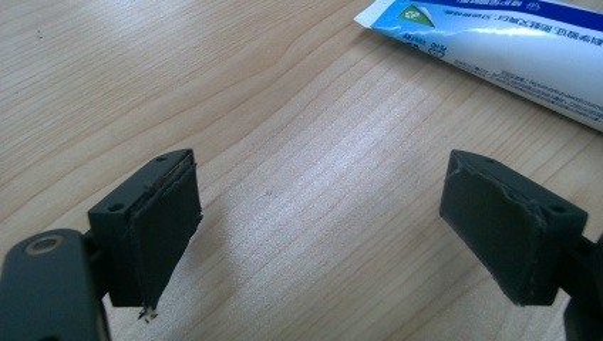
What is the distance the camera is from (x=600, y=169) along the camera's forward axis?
0.120m

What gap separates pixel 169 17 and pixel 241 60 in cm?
4.7

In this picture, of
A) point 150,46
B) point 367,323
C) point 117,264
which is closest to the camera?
point 117,264

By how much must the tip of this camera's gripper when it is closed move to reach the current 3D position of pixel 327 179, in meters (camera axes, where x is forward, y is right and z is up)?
(0.007, 0.000, -0.001)

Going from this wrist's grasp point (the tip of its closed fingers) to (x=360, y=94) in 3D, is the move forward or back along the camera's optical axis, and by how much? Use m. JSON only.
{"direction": "forward", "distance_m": 0.023}

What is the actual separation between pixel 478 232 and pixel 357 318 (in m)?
0.046

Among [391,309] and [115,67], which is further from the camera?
[115,67]

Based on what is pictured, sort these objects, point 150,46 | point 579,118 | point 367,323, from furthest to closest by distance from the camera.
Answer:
point 150,46, point 579,118, point 367,323

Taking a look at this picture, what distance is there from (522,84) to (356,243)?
91 millimetres

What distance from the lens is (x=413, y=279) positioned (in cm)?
10.4

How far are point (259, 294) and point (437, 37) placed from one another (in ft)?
0.398

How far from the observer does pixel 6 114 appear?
0.424 feet

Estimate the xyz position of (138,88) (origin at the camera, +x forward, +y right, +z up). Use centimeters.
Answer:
(13.5, -7.2, 3.6)

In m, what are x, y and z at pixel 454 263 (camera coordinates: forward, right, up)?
(0.106, 0.053, -0.032)

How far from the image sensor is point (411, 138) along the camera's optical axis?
0.126m

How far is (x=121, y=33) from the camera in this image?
5.86 inches

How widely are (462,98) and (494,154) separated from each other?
0.092 ft

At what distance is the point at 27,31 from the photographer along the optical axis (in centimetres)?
14.9

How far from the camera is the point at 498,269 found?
2.96 inches

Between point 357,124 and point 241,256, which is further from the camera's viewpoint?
point 357,124

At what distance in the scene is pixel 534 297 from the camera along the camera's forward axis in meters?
0.068

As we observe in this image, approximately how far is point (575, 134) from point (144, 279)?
0.164 m

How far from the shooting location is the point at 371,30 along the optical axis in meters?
0.151

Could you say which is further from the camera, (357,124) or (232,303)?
(357,124)

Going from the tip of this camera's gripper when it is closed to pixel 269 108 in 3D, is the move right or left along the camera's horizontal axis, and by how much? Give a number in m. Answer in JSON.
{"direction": "left", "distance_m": 0.023}

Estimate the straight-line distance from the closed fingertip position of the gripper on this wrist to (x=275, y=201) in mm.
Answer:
22

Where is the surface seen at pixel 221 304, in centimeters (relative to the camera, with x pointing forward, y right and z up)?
(10.0, -2.6, -4.4)
